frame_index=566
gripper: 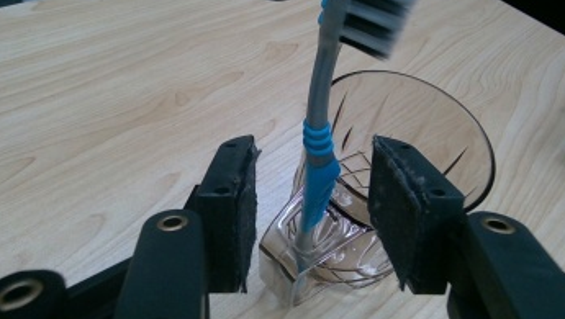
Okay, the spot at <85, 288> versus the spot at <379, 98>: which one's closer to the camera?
Between the spot at <85, 288> and the spot at <379, 98>, the one that comes first in depth is the spot at <85, 288>.

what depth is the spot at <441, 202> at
The depth at the spot at <441, 202> is 72 millimeters.

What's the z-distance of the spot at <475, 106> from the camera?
Looking through the camera, the spot at <475, 106> is about 315 millimeters away.

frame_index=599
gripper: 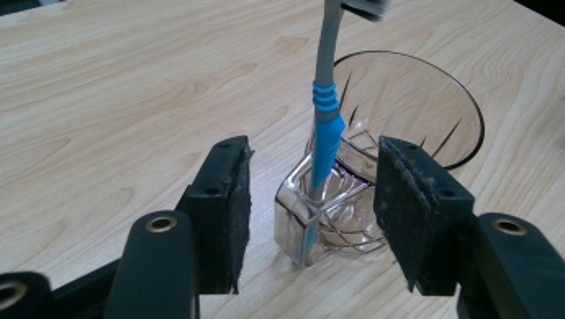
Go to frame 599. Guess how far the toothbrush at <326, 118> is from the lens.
The toothbrush at <326, 118> is at a depth of 126 millimeters.

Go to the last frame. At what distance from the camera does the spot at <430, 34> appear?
The distance from the camera to the spot at <430, 34> is 381 millimeters.

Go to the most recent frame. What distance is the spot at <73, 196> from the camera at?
Looking through the camera, the spot at <73, 196> is about 225 millimeters away.

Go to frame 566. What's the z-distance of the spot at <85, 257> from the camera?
The z-distance from the camera to the spot at <85, 257> is 196 millimeters.

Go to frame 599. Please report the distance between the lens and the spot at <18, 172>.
In camera coordinates, the spot at <18, 172> has a depth of 230 millimeters.

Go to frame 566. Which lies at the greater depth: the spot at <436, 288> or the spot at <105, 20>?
Measured from the camera, the farther of the spot at <436, 288> and the spot at <105, 20> is the spot at <105, 20>.

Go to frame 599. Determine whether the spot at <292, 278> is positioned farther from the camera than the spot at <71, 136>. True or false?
false

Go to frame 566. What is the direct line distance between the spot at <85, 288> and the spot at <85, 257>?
The spot at <85, 288> and the spot at <85, 257> are 156 millimeters apart.

